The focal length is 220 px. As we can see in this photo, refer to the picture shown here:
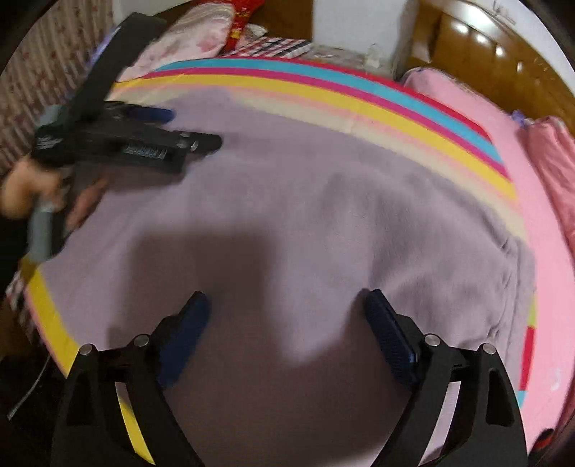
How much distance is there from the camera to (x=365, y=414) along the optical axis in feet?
0.236

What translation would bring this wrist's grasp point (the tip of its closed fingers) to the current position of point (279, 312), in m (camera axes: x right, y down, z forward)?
(-0.005, -0.003, -0.033)

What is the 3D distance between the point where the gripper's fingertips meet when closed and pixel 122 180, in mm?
159

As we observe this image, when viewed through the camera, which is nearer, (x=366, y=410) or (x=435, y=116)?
(x=366, y=410)

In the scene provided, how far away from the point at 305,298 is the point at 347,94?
0.756ft

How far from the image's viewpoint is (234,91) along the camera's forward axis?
21.2 centimetres

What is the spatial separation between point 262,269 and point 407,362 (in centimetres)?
7.6

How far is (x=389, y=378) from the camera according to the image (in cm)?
8.0

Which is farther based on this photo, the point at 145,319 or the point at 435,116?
the point at 435,116

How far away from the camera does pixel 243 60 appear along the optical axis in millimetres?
296

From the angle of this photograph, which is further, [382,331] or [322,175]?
[322,175]

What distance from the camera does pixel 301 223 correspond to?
0.115 metres

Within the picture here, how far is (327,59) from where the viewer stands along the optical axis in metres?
0.833

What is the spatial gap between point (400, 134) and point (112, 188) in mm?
255

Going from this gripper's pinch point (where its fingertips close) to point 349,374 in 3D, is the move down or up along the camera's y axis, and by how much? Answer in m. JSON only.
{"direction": "down", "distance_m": 0.024}

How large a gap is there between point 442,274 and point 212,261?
0.122 metres

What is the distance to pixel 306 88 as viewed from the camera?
215mm

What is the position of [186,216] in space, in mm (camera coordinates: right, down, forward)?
(-60, -13, 121)

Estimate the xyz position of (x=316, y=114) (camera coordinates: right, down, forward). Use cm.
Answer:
(2.5, -11.4, 18.2)

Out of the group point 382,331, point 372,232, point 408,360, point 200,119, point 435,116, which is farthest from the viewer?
point 435,116

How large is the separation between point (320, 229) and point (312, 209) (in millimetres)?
13

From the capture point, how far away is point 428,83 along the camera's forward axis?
0.564 m

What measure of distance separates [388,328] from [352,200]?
0.235ft

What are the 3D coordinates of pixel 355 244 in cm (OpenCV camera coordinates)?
(3.4, 0.3, 10.9)

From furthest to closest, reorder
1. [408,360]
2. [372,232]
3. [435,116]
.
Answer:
[435,116]
[372,232]
[408,360]

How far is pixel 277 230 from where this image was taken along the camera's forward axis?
0.115m

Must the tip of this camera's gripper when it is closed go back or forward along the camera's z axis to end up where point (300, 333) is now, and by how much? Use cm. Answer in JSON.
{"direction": "back", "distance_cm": 3.7}
